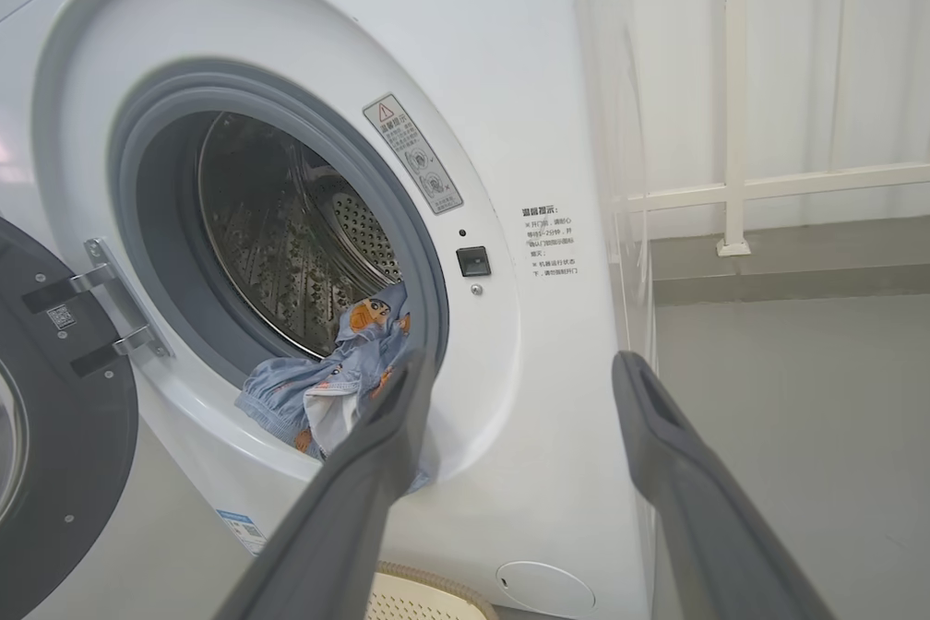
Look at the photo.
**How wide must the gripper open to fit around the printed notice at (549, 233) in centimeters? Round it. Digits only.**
3

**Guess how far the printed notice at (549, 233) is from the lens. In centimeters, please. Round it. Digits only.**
28

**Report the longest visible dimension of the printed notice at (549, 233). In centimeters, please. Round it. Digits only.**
5

